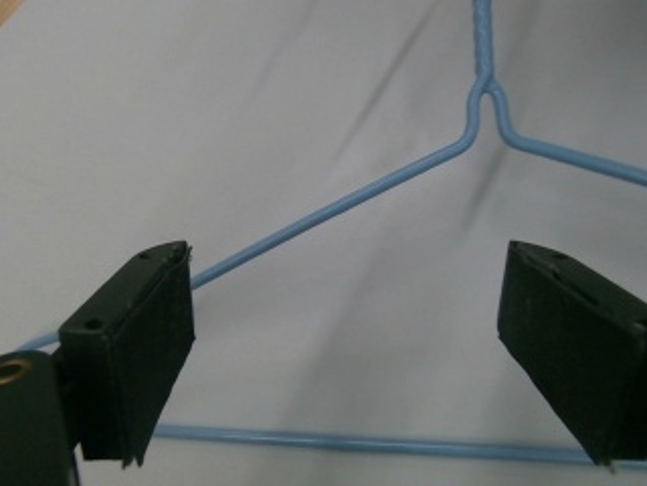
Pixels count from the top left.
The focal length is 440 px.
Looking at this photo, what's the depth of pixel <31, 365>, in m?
Somewhere near 0.064 metres.

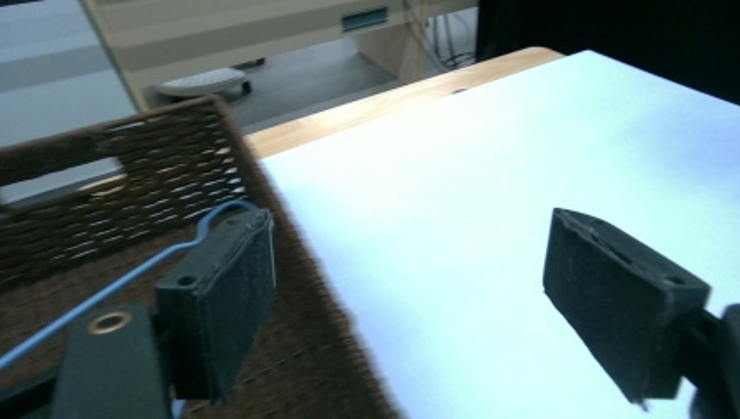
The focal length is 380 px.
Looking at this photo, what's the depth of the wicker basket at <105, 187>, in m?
Somewhere near 0.315 metres.

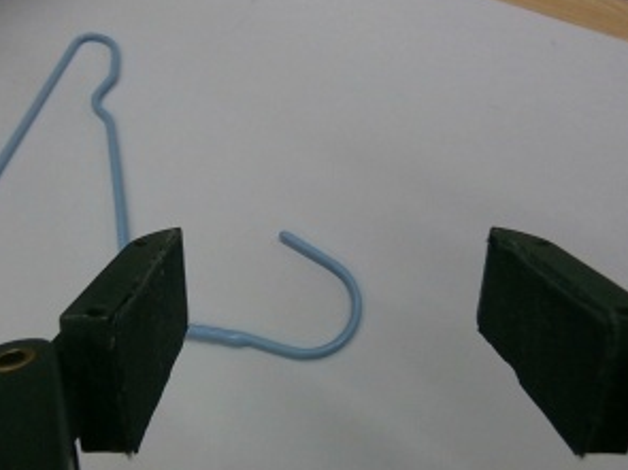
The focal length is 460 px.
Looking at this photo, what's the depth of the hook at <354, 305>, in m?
Somewhere near 0.201 metres.

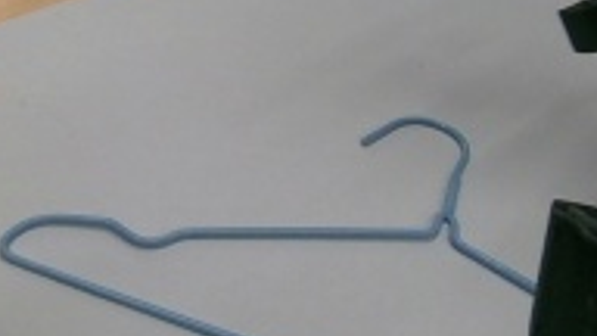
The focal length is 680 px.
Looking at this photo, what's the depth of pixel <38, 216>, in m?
Somewhere near 0.322 metres.

